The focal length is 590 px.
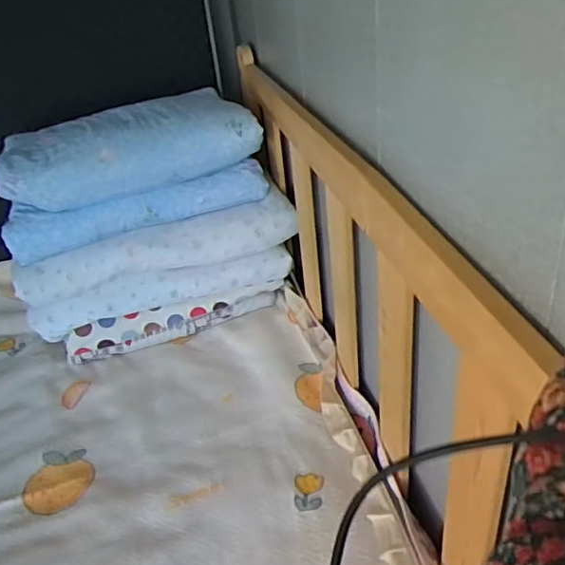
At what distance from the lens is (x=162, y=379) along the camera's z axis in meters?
1.401

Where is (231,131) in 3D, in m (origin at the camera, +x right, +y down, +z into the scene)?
(-0.116, -0.342, 1.331)

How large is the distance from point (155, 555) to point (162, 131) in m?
0.888

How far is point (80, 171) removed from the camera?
1.323 meters

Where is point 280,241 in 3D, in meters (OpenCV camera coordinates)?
(-0.005, -0.102, 1.464)

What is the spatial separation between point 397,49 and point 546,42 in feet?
0.910

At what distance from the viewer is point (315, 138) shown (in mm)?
1033

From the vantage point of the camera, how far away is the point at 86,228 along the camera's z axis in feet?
4.365

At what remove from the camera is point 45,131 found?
5.038 ft

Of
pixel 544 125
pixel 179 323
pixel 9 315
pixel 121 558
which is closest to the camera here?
pixel 544 125

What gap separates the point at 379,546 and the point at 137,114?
110.3cm

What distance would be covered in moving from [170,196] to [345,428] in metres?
0.659

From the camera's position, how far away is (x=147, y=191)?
1.361 meters

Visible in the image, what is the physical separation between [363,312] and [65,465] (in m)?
0.739

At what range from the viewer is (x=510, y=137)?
0.531 m

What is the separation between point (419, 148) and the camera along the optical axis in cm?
72.5

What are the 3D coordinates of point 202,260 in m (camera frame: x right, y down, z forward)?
(-0.193, -0.053, 1.422)

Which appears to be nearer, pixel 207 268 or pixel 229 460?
pixel 229 460

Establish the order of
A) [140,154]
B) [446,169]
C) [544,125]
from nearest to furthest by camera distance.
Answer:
[544,125], [446,169], [140,154]

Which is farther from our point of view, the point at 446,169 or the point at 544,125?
the point at 446,169

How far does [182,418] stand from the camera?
50.46 inches

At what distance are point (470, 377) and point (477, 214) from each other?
17.6 centimetres

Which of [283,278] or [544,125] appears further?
[283,278]
